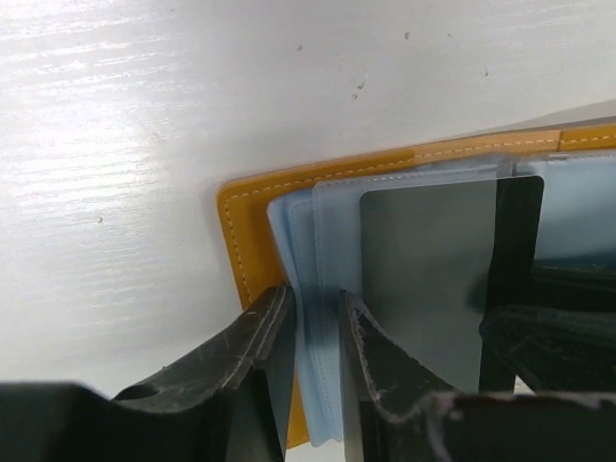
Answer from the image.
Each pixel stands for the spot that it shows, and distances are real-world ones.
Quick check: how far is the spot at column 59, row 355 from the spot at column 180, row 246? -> Roughly 5.4 centimetres.
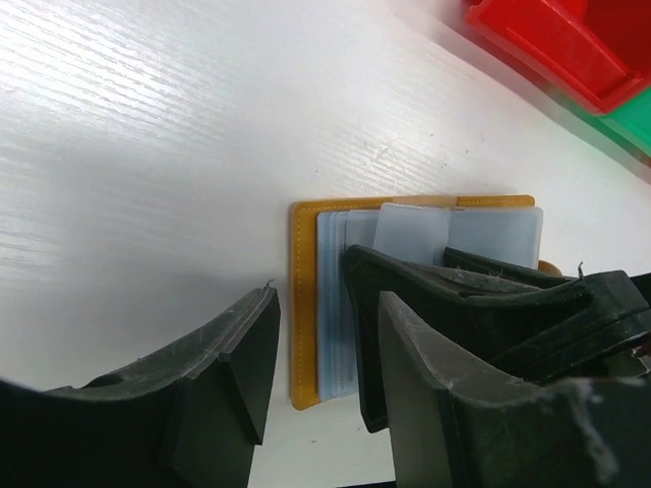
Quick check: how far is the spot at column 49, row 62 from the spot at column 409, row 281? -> Roughly 14.7 centimetres.
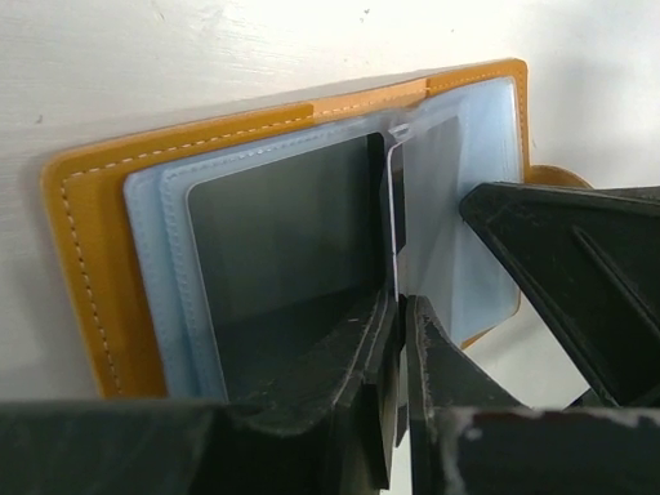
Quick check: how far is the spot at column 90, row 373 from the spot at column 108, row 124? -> Roughly 4.9 centimetres.
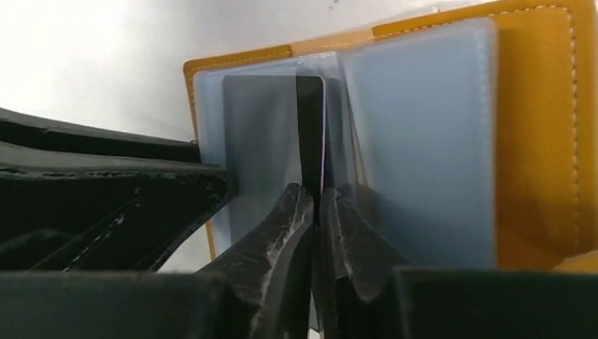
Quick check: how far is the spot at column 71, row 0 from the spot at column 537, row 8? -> Roughly 23.8 centimetres.
